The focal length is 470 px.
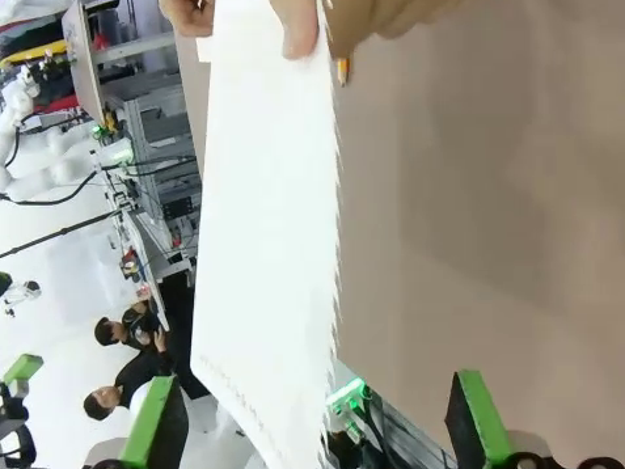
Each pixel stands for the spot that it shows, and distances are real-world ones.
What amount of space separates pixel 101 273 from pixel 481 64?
9.458 feet

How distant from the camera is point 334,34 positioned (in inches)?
6.72

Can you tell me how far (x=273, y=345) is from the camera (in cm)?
20.7

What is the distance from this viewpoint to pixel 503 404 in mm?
320

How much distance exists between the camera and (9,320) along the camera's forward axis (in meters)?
2.522

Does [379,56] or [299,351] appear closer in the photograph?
[299,351]

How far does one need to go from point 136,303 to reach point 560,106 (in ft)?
9.757

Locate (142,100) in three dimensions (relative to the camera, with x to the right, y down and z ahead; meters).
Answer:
(-0.780, -0.618, 2.032)

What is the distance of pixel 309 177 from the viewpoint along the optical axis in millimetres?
184

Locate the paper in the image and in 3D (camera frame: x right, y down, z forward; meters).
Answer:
[266,254], at (-0.020, 0.009, 0.210)

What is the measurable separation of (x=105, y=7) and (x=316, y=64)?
3.392 m

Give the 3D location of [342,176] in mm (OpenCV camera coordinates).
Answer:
(26, -51, 413)

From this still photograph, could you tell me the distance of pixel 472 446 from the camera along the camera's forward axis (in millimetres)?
104

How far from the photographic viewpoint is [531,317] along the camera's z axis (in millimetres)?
274

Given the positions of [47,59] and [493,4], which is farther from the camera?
[47,59]

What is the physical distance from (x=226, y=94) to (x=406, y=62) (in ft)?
0.447

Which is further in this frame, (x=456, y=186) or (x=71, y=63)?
(x=71, y=63)

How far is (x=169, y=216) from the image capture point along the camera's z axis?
219.2 centimetres
